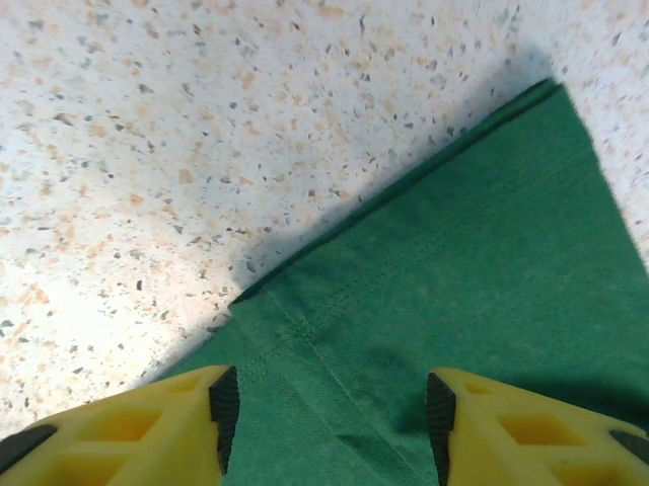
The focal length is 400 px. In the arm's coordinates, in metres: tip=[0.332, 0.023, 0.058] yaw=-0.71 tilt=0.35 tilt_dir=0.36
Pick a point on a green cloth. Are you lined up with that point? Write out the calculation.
Green cloth: pixel (492, 265)
Where the gripper would land: (308, 319)
Error right in the image ≈ 0.067 m
Error up in the image ≈ 0.018 m
Image right, in the arm's axes = (cos(yaw), sin(yaw)) = (cos(-0.71), sin(-0.71)) = (0.758, -0.652)
Image up, in the arm's axes = (-sin(yaw), cos(yaw)) = (0.652, 0.758)
Move = error right × image right + error up × image up = 0.067 × (0.758, -0.652) + 0.018 × (0.652, 0.758) = (0.063, -0.030) m
Goal = tip + move = (0.332, 0.023) + (0.063, -0.030) = (0.395, -0.007) m
Length of the move = √(0.063² + (-0.030)²) = 0.070 m
Lined up (within 0.02 m)? 0.070 ≥ 0.02, so no
